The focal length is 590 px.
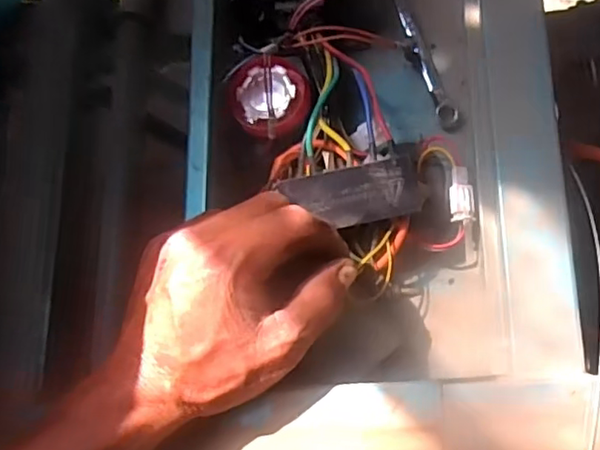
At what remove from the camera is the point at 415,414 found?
30.1 centimetres

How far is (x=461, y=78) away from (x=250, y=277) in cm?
22.2

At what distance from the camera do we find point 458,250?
0.378 metres

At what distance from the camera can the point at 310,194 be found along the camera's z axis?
352 mm

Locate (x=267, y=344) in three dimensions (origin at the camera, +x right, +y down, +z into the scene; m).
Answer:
(-0.012, 0.058, 0.289)

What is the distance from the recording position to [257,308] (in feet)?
0.966

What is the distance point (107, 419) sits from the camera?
0.284m

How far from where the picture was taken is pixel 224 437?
1.044 feet

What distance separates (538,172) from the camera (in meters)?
0.326

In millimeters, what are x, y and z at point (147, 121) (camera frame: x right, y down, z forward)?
(-103, -73, 463)

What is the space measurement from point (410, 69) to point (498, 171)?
0.119m

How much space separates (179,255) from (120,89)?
201 millimetres

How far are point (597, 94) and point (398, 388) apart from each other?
0.532 m

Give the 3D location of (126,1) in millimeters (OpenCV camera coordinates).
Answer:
(-116, -158, 464)

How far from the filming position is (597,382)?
279 millimetres

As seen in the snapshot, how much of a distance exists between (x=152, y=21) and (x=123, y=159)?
0.358 ft

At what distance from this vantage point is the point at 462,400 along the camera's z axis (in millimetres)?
299
